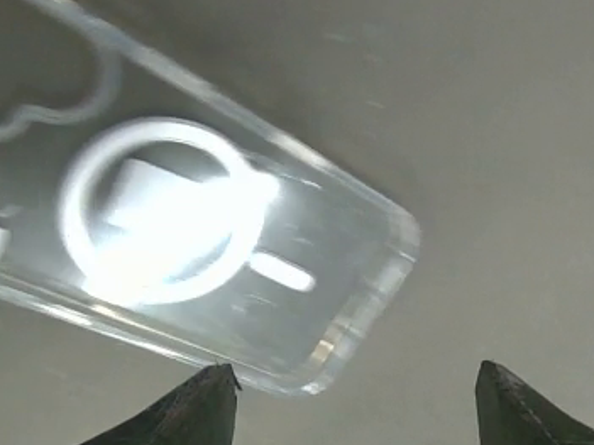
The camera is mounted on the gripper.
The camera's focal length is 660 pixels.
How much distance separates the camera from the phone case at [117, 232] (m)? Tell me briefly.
From the viewpoint of this photo, the phone case at [117, 232] is 0.192 metres away.
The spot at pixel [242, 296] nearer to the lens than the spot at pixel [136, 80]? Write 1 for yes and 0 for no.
0
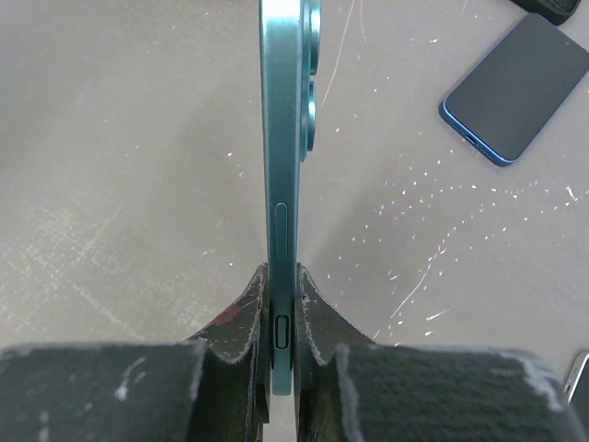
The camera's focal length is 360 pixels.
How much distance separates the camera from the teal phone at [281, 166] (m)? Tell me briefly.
From the viewpoint of this photo, the teal phone at [281, 166] is 0.078 metres away.
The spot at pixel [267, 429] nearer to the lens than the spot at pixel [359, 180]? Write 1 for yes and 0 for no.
1
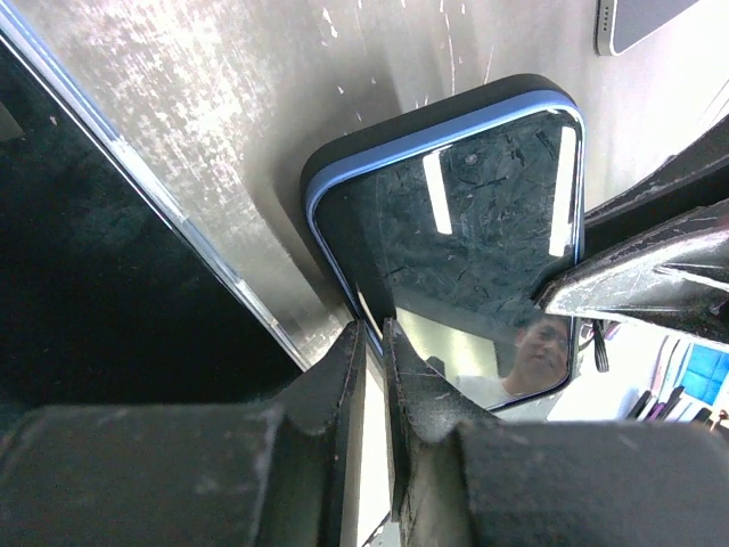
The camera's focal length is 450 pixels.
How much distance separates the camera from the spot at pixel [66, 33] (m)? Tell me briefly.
From the viewpoint of this photo, the spot at pixel [66, 33] is 0.078 metres away.
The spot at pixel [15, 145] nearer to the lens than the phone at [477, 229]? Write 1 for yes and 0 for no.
1
